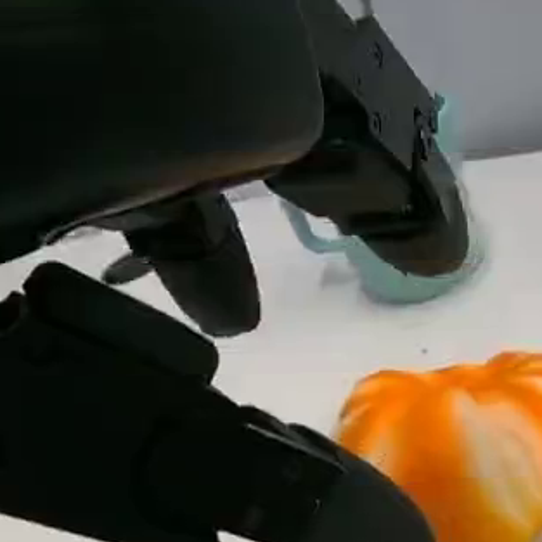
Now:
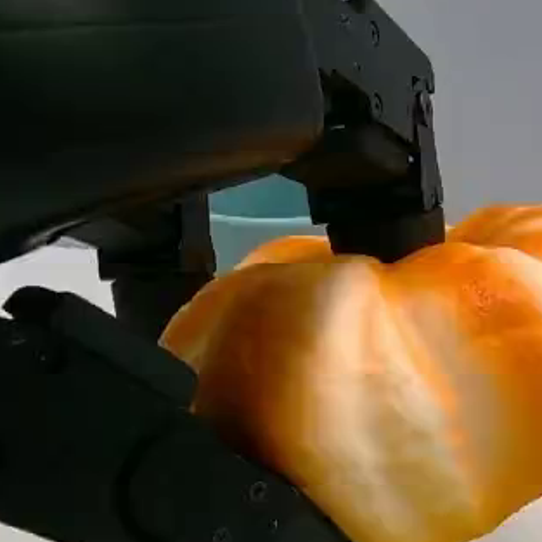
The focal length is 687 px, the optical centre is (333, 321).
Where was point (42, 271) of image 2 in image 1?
hidden
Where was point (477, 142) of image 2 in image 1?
[523, 7]
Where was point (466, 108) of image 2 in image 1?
out of view
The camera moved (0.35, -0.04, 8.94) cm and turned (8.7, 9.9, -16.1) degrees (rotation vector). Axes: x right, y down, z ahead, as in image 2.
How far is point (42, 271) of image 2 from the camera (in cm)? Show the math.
Same point in image 1: hidden, so can't triangulate
Estimated depth ≈ 44.5 cm
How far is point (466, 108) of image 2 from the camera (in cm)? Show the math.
Same point in image 1: out of view, so can't triangulate
Estimated depth ≈ 39.7 cm
